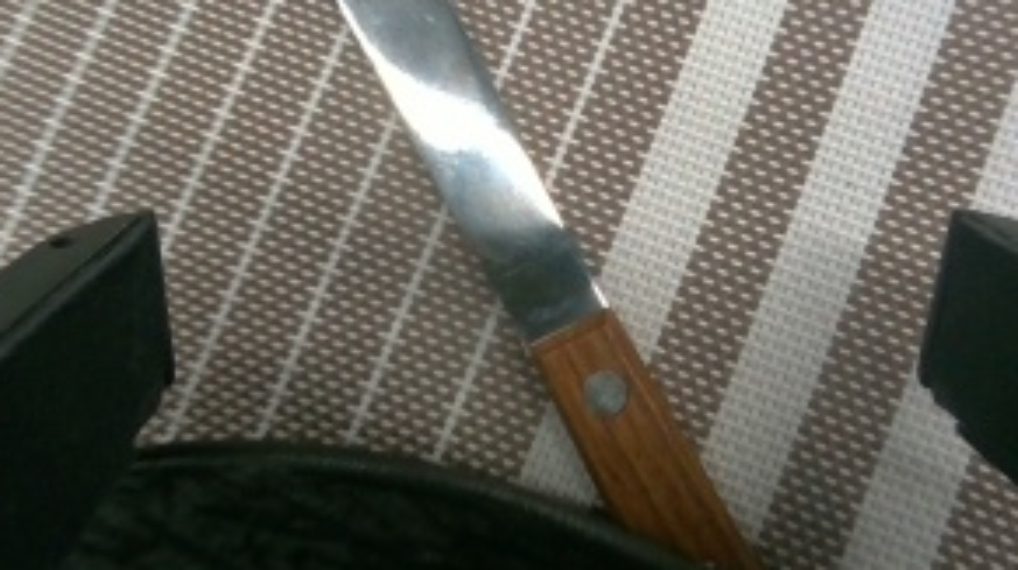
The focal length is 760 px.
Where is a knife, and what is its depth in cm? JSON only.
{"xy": [638, 456], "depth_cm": 10.2}
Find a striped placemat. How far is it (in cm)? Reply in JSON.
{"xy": [813, 57], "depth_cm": 11.3}
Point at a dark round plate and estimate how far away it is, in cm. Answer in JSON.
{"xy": [239, 522], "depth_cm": 9.3}
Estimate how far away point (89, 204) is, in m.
0.119
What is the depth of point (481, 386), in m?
0.111
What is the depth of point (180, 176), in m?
0.118
